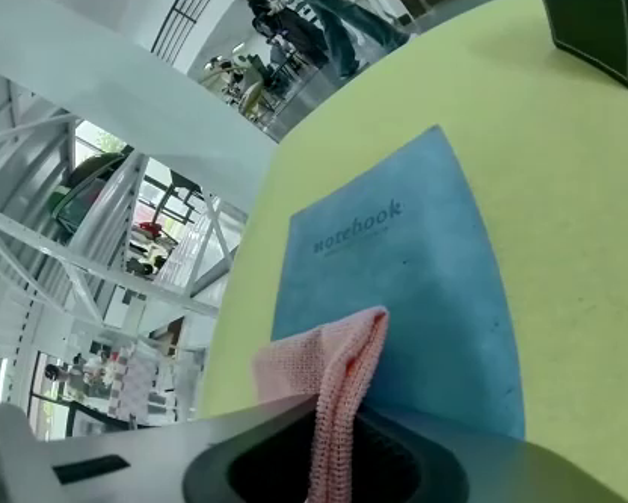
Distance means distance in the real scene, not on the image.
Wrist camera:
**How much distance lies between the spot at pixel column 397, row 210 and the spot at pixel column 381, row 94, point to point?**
approx 7.2 in

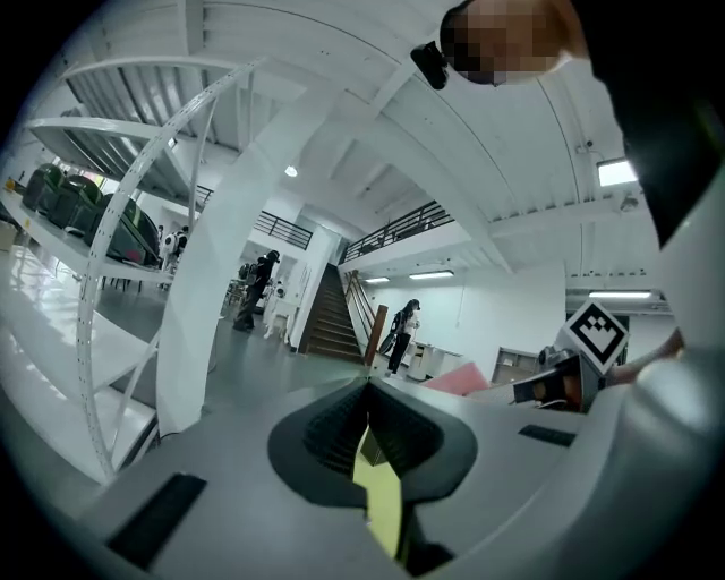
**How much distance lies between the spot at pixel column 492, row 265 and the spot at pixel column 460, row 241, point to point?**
approx 49.7 in

